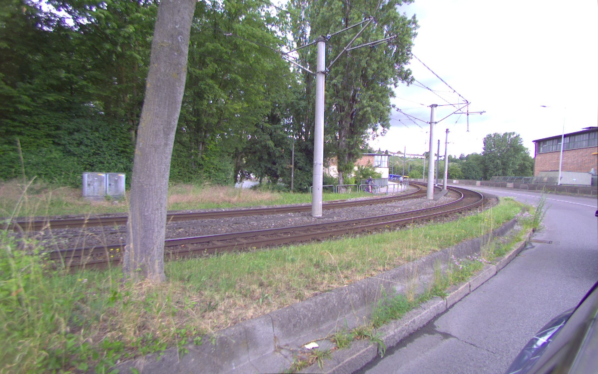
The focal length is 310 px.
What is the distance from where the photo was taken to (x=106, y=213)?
10.8 metres

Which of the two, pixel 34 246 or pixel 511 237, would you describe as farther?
pixel 511 237

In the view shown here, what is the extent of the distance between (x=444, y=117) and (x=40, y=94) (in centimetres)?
2296

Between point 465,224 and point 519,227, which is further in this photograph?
point 519,227

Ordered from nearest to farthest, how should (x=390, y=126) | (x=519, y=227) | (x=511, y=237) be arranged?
(x=511, y=237), (x=519, y=227), (x=390, y=126)

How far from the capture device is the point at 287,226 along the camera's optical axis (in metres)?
8.99

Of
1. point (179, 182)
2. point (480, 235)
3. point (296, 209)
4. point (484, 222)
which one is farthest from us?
point (179, 182)

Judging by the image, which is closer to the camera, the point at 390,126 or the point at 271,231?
the point at 271,231

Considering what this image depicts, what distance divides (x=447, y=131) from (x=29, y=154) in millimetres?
36693

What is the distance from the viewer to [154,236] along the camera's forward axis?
24.5 feet

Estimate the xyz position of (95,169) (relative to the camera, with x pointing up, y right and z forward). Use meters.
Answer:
(0.66, -9.53, 14.75)

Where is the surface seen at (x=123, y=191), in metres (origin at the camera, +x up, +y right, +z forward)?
(-0.36, -7.69, 13.84)

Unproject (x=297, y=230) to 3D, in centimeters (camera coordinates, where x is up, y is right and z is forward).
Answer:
(-133, 9, 904)

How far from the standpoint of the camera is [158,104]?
2830mm

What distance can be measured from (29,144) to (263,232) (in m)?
11.8

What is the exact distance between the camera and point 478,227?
7782 mm

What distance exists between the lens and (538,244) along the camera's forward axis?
823cm

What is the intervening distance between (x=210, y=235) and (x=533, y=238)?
8.59m

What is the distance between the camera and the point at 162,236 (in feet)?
24.5

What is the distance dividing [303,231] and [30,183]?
12.2 m

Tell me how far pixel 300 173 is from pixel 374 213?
16564 millimetres

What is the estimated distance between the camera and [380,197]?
22.2 m

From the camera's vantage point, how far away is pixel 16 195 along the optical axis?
1121 cm
